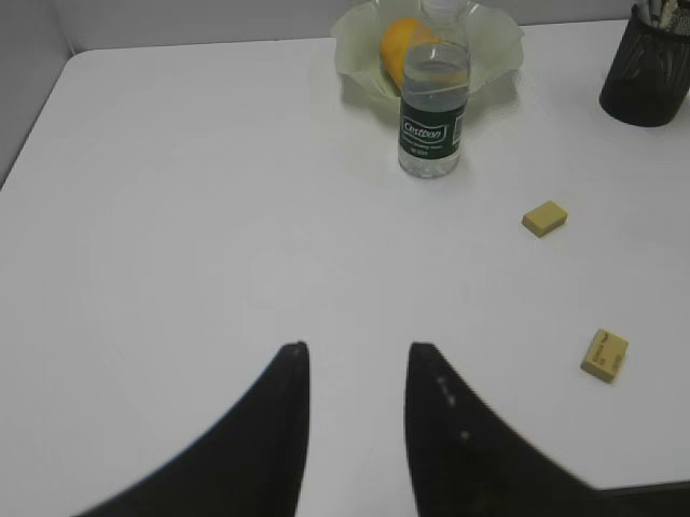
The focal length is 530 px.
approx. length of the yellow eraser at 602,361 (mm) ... 32
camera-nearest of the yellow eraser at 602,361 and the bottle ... yellow eraser
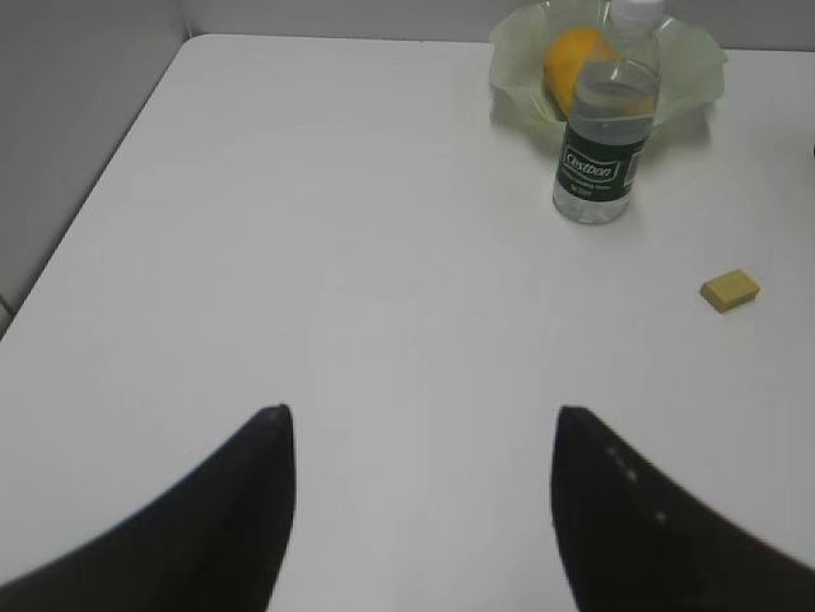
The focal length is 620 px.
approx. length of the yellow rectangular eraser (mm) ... 33
